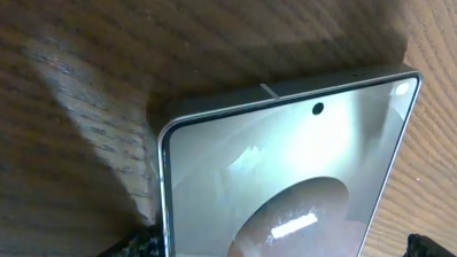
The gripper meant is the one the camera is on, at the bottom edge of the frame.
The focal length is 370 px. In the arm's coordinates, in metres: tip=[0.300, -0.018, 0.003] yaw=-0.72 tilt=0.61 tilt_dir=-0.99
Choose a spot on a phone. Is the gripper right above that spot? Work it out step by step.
Phone: at (276, 150)
Where the gripper would land: (254, 225)
Error right in the image ≈ 0.007 m
Error up in the image ≈ 0.024 m
Image right, in the arm's axes = (cos(yaw), sin(yaw)) = (cos(-0.72), sin(-0.72)) = (0.752, -0.659)
Image up, in the arm's axes = (-sin(yaw), cos(yaw)) = (0.659, 0.752)
Move = error right × image right + error up × image up = 0.007 × (0.752, -0.659) + 0.024 × (0.659, 0.752) = (0.021, 0.013) m
Target = tip + move = (0.300, -0.018) + (0.021, 0.013) = (0.321, -0.005) m
Length of the move = √(0.021² + 0.013²) = 0.025 m
Lined up (within 0.02 m)? 0.025 ≥ 0.02, so no
